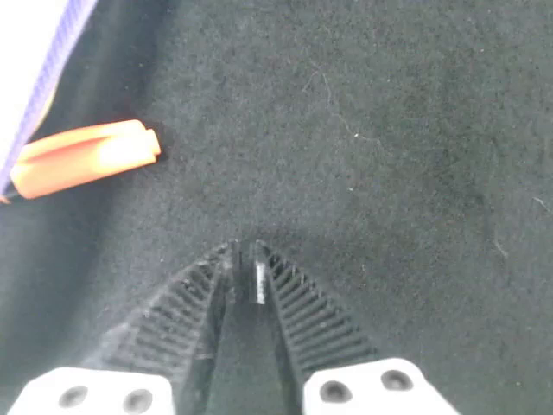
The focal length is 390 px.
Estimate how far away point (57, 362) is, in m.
0.133
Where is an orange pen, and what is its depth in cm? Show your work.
Location: (73, 157)
Opposite edges: (67, 131), (82, 182)
Size in pixels = √((82 − 67)² + (182 − 131)²) = 53 px
Actual size ≈ 1.8 cm
Depth = focal length × actual size ÷ size in pixels = 390 × 1.8 ÷ 53 = 13.2 cm
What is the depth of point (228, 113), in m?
0.147
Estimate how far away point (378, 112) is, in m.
0.157
